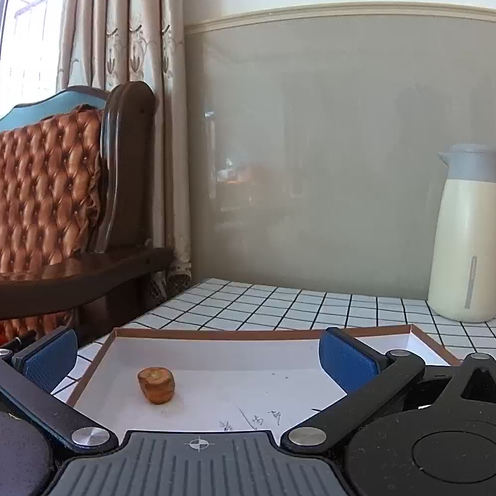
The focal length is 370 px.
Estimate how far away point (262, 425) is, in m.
0.272
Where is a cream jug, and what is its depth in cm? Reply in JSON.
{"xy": [470, 250], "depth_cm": 43.0}
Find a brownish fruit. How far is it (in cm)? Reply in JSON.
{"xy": [156, 382], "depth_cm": 30.2}
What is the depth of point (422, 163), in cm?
56.2
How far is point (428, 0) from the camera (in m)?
0.499
